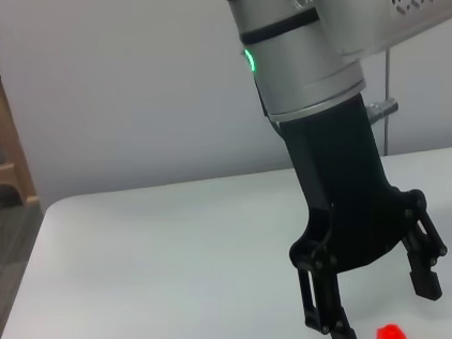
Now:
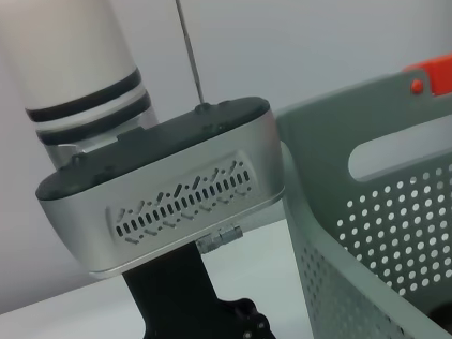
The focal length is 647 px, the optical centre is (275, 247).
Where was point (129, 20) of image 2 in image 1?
out of view
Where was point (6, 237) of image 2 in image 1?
[177, 115]
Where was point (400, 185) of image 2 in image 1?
out of view
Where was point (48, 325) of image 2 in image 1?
[203, 204]
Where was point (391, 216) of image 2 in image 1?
out of view
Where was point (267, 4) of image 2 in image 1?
out of view
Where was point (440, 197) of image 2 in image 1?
out of view
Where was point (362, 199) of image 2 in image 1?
out of view
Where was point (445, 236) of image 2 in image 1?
out of view
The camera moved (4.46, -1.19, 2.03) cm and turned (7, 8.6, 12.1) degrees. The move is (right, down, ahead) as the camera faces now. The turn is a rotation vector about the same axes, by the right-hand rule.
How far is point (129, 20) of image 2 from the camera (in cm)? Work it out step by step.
Same point in image 1: out of view, so can't triangulate
Depth by eye ~ 61.2 cm
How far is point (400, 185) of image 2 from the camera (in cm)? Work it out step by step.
Same point in image 1: out of view, so can't triangulate
Depth by eye ~ 44.8 cm
